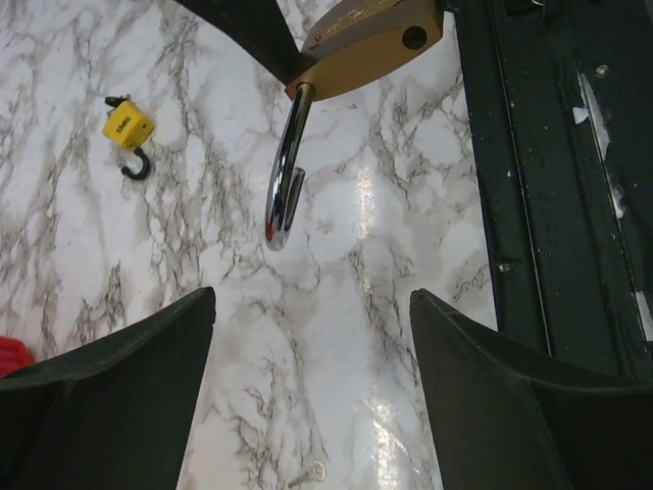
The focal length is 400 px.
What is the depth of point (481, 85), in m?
0.376
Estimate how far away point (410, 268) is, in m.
0.345
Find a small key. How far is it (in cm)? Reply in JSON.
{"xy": [311, 472], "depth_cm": 32.2}
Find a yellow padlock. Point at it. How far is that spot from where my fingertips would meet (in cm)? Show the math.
Where the fingertips would meet: at (312, 300), depth ~ 14.9 cm
Yellow padlock: at (128, 125), depth ~ 45.1 cm
Forward = object depth - fingertip depth = 45.1 - 14.9 = 30.2 cm
Right of the fingertips ~ -22.3 cm
Down from the fingertips ~ -16.1 cm
Distance = sqrt(forward**2 + right**2 + down**2) = sqrt(30.2**2 + (-22.3)**2 + (-16.1)**2) = 40.8 cm
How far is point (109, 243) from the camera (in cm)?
44.6
